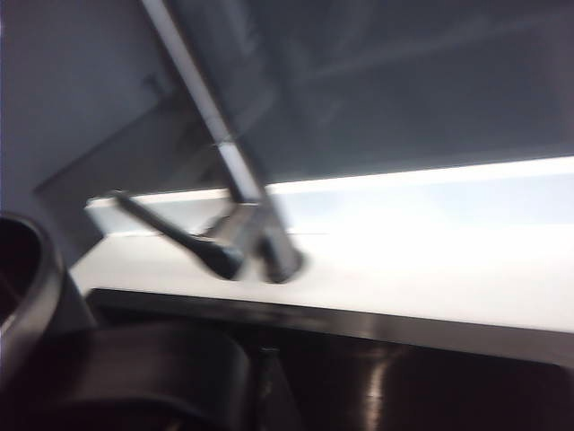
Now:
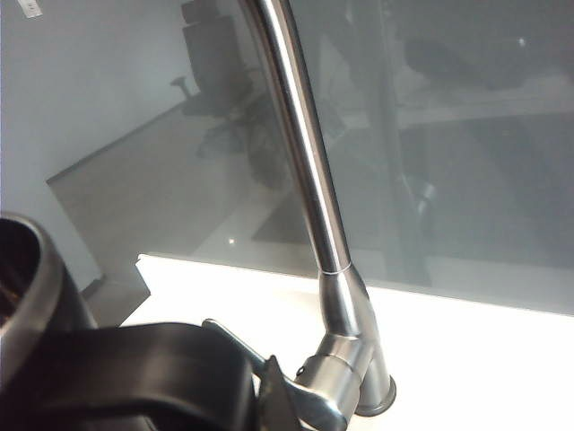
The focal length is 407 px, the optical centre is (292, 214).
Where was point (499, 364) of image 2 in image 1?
[384, 227]
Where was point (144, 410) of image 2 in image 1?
on the gripper
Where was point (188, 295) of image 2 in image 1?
[131, 228]
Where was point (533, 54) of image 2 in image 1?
out of view
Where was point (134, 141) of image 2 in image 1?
[55, 79]
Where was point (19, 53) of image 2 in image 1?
out of view
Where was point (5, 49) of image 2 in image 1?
out of view
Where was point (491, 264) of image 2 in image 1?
[361, 135]
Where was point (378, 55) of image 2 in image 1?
out of view
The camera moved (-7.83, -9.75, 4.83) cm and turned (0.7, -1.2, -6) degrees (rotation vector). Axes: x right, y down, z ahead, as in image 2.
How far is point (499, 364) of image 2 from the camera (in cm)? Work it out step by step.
Same point in image 1: (384, 227)
Lens distortion: small
Corrected for the turn = (384, 227) rotated by (-0.7, 1.2, 6) degrees = (391, 242)
Disparity in y = 242 - 364 = -122 px
Pixels from centre = 242 - 214 = 28 px
Depth = (focal length × move down - pixels from centre × move ahead) / disparity = (407 × (-9.75) - 28 × 4.83) / (-122) = (-3968.25 - 135.24) / (-122) = -4103.49 / (-122) = 33.6 cm
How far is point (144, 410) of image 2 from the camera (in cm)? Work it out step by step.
Same point in image 1: it moves with the camera, so can't triangulate
Depth by eye ≈ 6.8 cm
